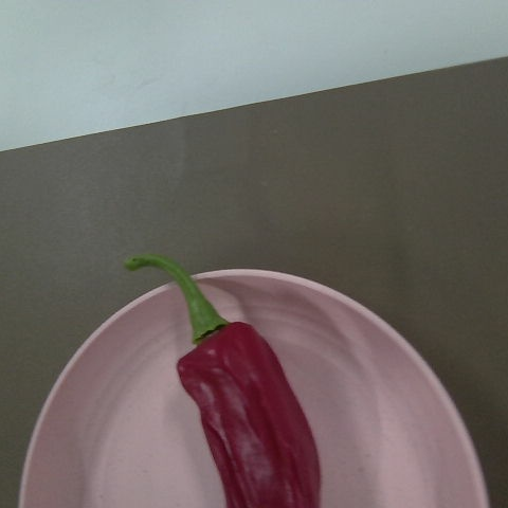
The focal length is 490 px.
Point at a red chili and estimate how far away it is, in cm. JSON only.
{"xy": [254, 422], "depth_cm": 17.5}
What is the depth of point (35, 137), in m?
0.447
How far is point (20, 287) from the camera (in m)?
0.290
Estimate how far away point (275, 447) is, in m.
0.173
